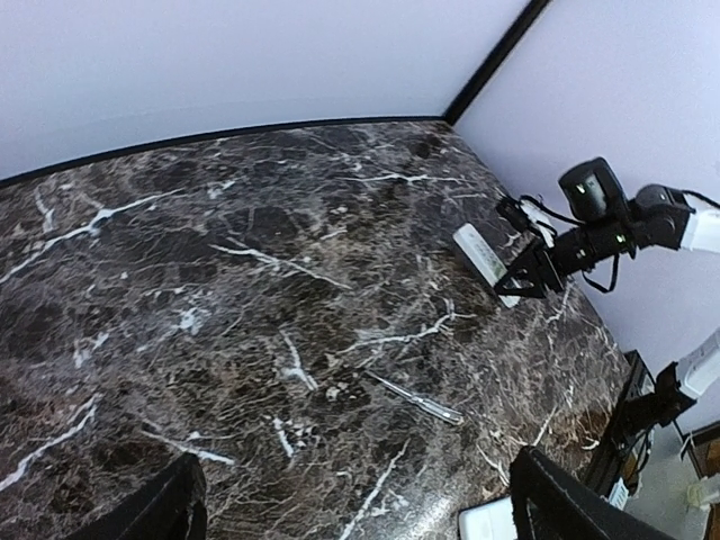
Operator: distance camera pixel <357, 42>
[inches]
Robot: 20.9
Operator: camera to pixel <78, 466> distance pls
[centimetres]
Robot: 23.6
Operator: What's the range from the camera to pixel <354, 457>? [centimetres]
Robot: 34.9
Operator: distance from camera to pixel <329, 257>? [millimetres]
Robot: 471
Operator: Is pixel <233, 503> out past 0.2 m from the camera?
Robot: yep
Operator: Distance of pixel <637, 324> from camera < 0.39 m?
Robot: nope
